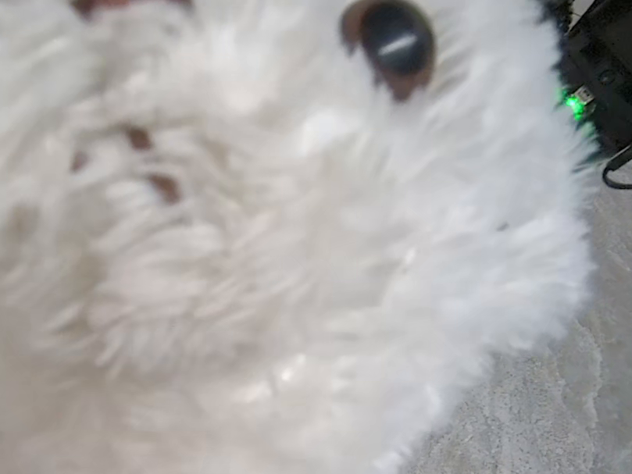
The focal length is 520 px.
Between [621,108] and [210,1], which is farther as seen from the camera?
[621,108]

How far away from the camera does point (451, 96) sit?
84mm

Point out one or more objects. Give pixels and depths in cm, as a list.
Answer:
- bear (241, 254): 5.9 cm

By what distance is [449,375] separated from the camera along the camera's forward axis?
85mm

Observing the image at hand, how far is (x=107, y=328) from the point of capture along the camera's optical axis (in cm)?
5.4

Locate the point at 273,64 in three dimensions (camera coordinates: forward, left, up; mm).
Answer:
(66, 6, 18)

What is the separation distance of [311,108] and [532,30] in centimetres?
4.6

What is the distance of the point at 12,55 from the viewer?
0.058 m

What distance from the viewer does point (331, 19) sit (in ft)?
0.241

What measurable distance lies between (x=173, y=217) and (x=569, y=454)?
1.170 ft

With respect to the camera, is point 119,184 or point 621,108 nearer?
point 119,184

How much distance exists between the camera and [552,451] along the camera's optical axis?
34.9 cm

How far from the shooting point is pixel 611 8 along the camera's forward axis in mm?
285

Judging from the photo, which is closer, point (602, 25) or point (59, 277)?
point (59, 277)

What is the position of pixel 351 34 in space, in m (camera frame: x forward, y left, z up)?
(0.075, -0.003, 0.023)

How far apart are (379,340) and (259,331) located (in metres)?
0.018

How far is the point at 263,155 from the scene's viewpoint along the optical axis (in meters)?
0.063
